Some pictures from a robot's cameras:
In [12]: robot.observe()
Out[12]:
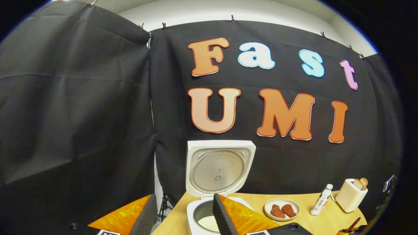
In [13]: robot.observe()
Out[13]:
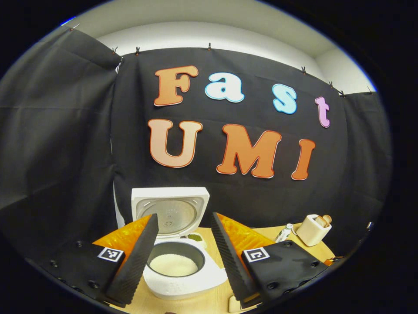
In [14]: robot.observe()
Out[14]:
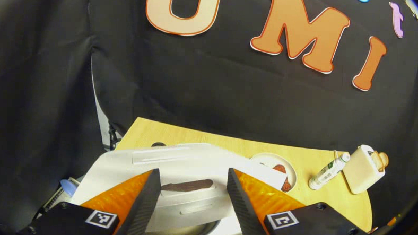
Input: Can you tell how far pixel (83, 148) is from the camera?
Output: Roughly 74.4 centimeters.
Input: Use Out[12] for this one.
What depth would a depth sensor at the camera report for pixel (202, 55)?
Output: Maybe 89.1 centimeters.
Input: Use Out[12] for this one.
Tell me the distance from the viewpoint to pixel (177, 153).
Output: Roughly 96.9 centimeters from the viewpoint.
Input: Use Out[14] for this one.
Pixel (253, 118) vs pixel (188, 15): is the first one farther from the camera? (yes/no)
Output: yes
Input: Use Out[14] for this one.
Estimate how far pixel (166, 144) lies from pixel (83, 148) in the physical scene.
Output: I get 57.2 centimeters.
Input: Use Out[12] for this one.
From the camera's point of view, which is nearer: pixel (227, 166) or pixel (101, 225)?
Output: That would be pixel (101, 225).
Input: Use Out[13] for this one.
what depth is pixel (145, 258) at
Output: Estimated at 7.8 centimeters.
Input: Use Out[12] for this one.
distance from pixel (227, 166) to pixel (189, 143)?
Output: About 15.8 centimeters.
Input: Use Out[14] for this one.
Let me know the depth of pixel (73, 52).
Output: Roughly 47.0 centimeters.
